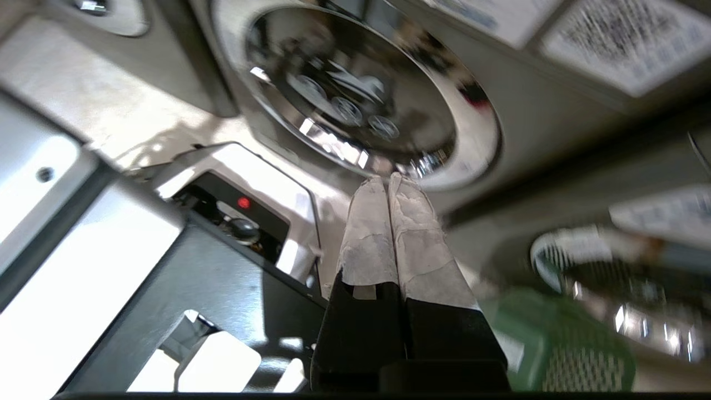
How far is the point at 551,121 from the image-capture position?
432 millimetres

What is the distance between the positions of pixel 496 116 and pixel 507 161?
0.120m

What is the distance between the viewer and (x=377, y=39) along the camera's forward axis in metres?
0.457

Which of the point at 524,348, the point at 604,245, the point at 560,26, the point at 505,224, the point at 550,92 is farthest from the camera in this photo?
the point at 524,348

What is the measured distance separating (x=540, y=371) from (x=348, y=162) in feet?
2.736

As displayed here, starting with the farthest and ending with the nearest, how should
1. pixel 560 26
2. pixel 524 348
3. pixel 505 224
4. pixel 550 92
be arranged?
pixel 524 348 > pixel 505 224 > pixel 550 92 > pixel 560 26

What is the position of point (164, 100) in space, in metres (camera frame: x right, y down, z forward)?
(-0.631, -0.324, 1.177)

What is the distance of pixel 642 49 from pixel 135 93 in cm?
133.0

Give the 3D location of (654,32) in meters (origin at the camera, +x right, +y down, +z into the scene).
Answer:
(0.233, -0.132, 0.283)

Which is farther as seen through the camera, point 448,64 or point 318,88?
point 318,88

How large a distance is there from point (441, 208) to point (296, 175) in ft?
1.720

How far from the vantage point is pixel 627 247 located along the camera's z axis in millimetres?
548

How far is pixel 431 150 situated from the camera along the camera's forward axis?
2.109 ft

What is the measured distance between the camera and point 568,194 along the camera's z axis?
0.558m

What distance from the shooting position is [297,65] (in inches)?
24.04

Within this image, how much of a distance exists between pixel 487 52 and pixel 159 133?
113.8 centimetres

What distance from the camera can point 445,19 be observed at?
360mm

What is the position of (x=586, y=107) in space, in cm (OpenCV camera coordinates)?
(24.5, -9.9, 38.5)

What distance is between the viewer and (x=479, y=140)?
0.544 metres

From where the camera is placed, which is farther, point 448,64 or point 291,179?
point 291,179

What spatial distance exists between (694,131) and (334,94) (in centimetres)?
48.6

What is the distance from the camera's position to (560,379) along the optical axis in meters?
1.012

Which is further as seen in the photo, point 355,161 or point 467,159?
point 355,161
